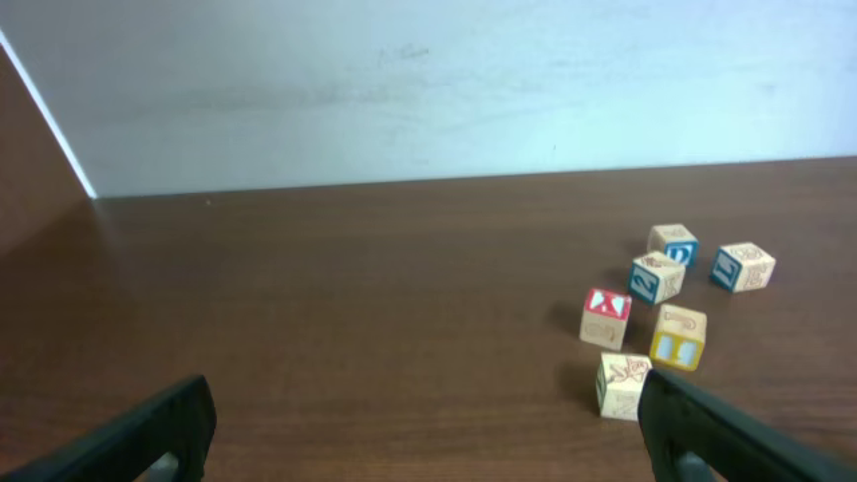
Where the green-printed block at x=656, y=279 currently is, that's where the red-lettered cube at x=605, y=319 should go; what's the move in the camera's left/right, up/down and forward/back directions? Report lengths in cm.
6 centimetres right, 3 centimetres up, 4 centimetres forward
Is the green-printed block at x=656, y=279 narrow enough for the fingers, given they open to 9.9 centimetres? Write 1 for yes and 0 for no.
1
Work out the camera-relative left/right, up/down and forward/back move that takes the tan-marked block at x=679, y=336 to the spot where the red-lettered cube at x=605, y=319 is. Report lengths in cm.
4 centimetres left, 1 centimetre up, 2 centimetres forward
